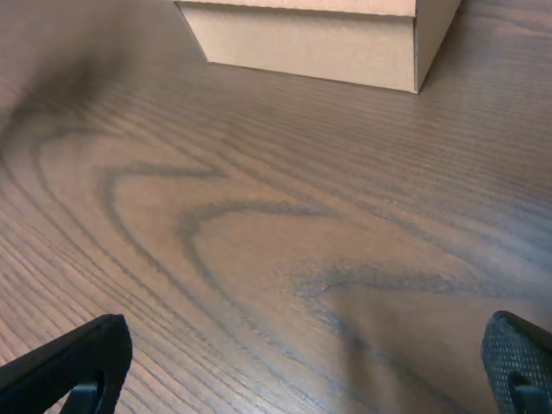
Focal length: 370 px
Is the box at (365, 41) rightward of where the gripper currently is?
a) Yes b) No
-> a
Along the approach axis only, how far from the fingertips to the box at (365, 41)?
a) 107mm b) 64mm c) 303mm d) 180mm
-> d
